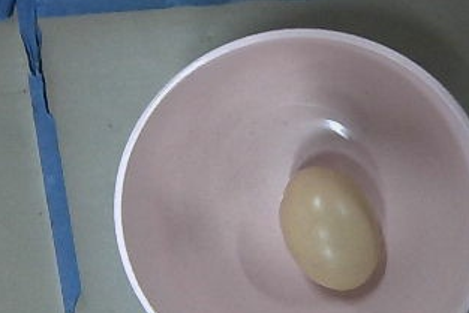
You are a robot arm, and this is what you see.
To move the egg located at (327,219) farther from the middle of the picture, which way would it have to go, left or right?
right
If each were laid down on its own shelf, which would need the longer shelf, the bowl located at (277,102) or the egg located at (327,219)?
the bowl
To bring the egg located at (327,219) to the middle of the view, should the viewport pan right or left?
right
